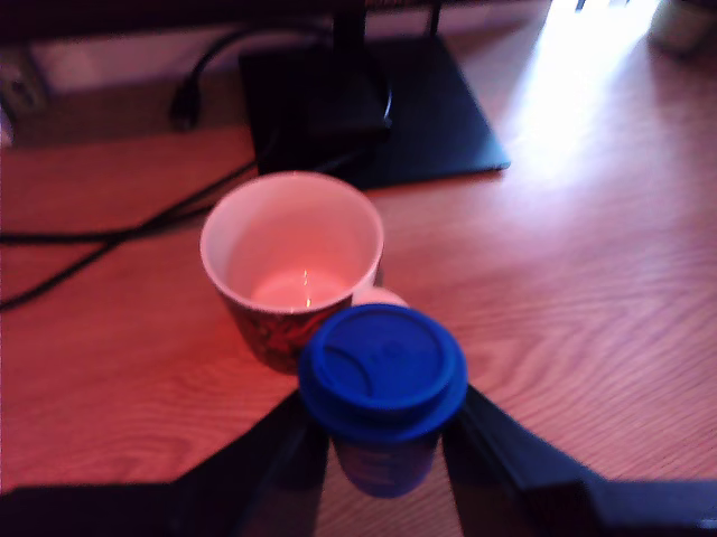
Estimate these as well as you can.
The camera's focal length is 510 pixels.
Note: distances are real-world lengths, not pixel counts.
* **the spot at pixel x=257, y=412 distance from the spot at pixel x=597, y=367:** 7.3 in
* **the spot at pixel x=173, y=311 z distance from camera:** 11.6 in
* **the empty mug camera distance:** 11.7 in
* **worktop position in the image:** x=583, y=281
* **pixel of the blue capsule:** x=383, y=386
